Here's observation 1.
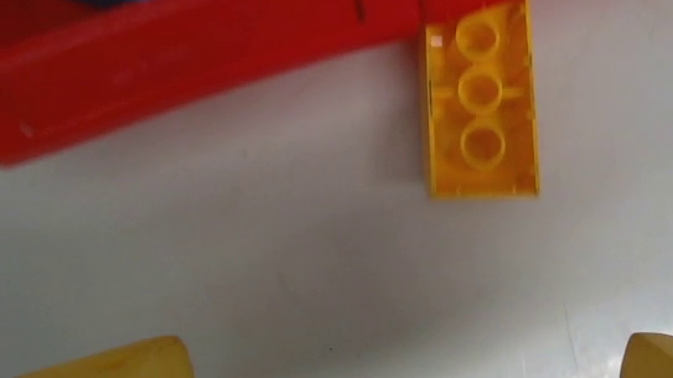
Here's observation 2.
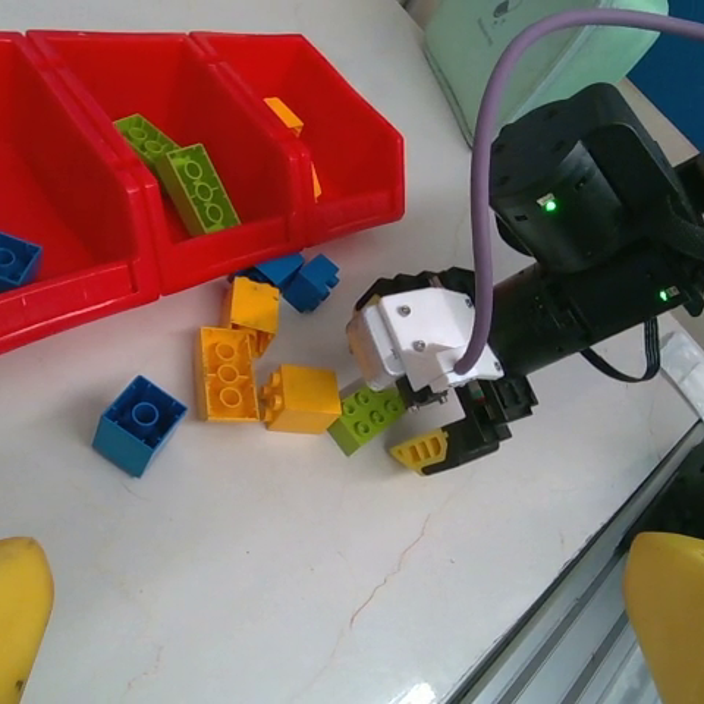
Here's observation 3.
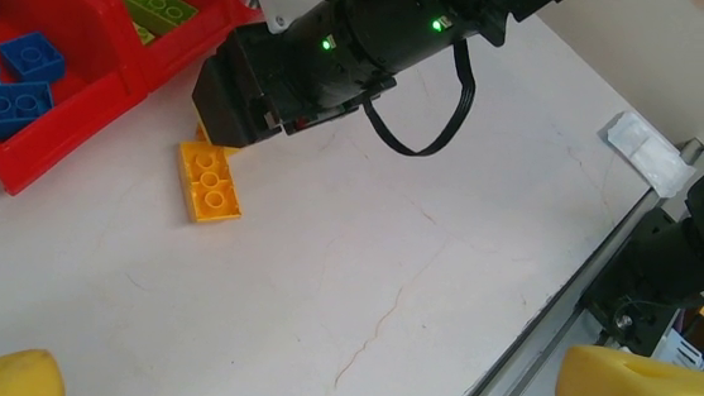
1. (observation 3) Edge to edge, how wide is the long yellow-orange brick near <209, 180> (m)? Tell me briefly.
It's about 0.033 meters across.
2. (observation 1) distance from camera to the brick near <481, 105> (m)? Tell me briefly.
That's 0.143 meters.
